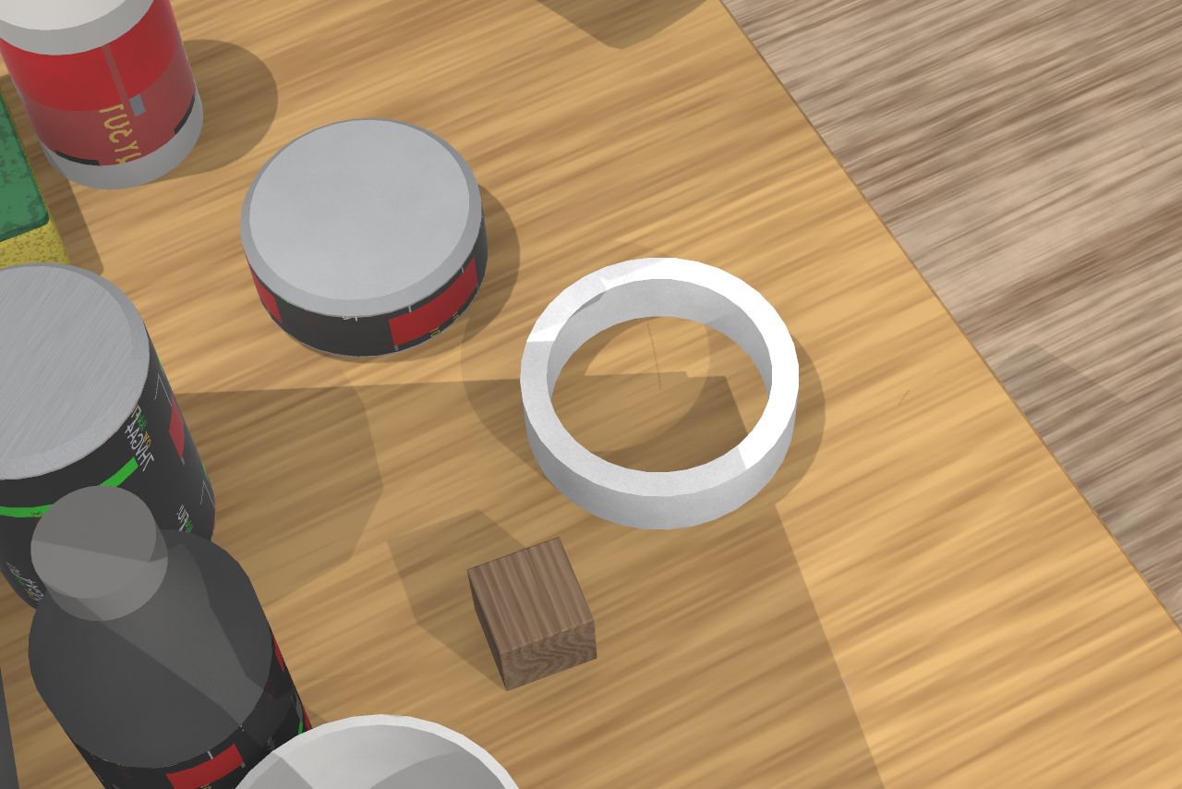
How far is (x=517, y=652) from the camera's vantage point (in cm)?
62.9

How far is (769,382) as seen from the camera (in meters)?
0.694

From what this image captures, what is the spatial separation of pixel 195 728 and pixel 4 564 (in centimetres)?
15.1

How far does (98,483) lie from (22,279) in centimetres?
6.7

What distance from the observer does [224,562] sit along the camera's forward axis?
1.747ft

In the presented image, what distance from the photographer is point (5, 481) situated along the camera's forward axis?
0.578m

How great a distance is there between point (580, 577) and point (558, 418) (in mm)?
53

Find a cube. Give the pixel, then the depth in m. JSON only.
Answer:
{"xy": [533, 613], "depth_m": 0.631}

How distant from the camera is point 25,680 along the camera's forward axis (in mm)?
660

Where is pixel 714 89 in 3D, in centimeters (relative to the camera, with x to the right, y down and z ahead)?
(4.7, -11.6, 77.3)

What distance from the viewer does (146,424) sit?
23.60 inches

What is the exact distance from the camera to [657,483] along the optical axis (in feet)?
2.169

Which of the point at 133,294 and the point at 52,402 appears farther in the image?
the point at 133,294

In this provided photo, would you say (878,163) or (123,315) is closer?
(123,315)

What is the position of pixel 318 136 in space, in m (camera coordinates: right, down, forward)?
(-0.097, -0.092, 0.724)

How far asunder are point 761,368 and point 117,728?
10.97 inches

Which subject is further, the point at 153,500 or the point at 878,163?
the point at 878,163

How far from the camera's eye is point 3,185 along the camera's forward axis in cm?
71.2

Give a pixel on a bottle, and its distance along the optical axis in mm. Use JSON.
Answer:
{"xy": [154, 649], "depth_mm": 501}
